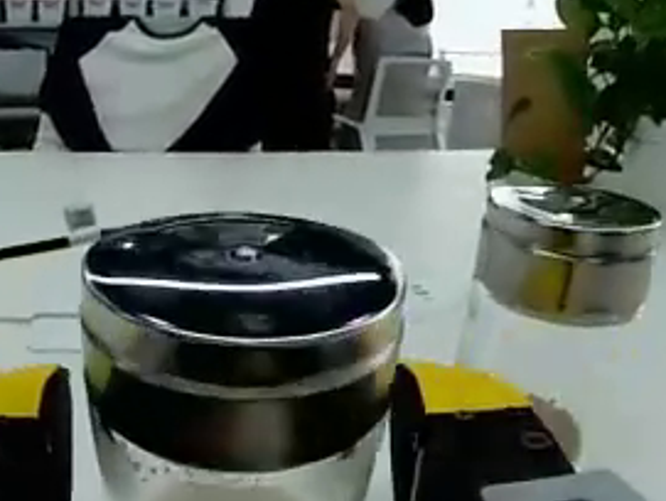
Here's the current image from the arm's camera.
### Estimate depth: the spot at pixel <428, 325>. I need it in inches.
13.1 inches

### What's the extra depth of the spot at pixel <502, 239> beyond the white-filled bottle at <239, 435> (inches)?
2.4 inches

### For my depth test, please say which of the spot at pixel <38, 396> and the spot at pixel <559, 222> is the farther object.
the spot at pixel <559, 222>

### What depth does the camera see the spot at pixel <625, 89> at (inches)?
23.6 inches

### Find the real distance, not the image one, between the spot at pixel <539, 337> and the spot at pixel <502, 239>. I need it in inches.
1.1 inches

